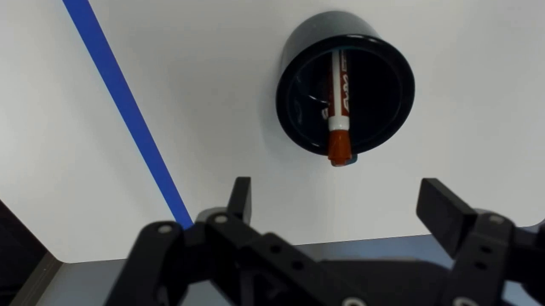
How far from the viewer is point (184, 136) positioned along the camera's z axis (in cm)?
36.4

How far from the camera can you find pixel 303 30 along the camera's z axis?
10.14 inches

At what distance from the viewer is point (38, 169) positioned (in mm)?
401

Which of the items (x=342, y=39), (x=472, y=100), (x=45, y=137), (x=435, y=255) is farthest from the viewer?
(x=435, y=255)

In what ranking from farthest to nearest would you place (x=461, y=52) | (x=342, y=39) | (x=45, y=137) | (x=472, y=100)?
(x=45, y=137) → (x=472, y=100) → (x=461, y=52) → (x=342, y=39)

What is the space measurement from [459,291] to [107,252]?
54.8 cm

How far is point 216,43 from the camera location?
0.981ft

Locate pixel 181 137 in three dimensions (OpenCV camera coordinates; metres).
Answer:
(-0.109, -0.020, 0.365)

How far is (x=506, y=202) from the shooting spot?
0.41 meters

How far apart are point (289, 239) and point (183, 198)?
16.8cm

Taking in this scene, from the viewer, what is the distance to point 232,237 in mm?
104

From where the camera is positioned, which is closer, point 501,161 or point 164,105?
point 164,105

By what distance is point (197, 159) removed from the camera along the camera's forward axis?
38.3cm

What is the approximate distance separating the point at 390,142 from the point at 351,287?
310 mm

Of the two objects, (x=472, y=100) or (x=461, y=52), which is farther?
(x=472, y=100)

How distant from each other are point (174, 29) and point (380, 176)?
286 mm

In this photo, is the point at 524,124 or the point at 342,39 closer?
the point at 342,39

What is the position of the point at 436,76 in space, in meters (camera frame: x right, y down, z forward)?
(0.161, -0.078, 0.312)

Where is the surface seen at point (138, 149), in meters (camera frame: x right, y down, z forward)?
(-0.165, -0.006, 0.377)

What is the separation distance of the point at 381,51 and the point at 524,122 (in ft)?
0.78

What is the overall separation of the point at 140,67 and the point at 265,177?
18.9 cm

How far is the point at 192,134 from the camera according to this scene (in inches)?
14.25

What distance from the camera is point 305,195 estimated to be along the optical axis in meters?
0.41
